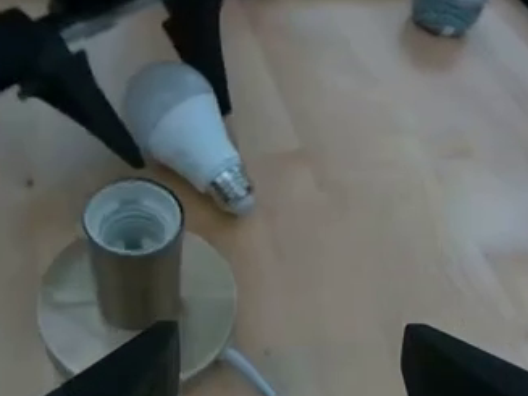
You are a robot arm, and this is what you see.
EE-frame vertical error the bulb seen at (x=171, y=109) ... 2.5 cm up
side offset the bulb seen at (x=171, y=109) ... 4.8 cm left
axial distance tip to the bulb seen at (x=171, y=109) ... 20.7 cm
